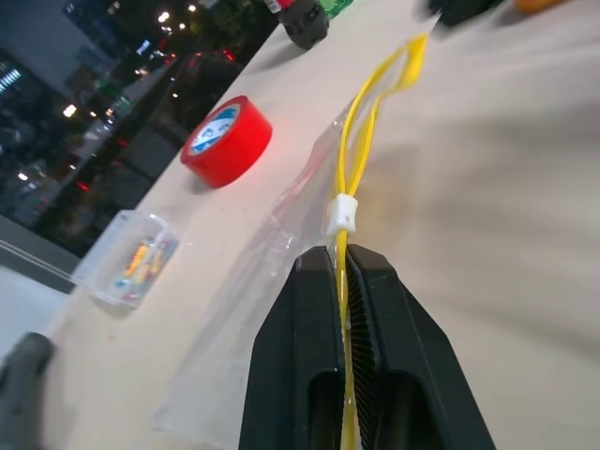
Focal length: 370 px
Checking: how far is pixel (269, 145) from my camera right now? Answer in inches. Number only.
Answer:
16.1
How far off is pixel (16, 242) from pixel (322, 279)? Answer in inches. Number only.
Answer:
27.0
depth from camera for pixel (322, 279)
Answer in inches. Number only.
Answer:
3.0
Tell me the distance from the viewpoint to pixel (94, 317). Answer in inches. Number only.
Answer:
16.2
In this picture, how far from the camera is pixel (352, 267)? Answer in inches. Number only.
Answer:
3.3
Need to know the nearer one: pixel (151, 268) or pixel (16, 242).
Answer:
pixel (151, 268)
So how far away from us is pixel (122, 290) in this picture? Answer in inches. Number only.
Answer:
14.7
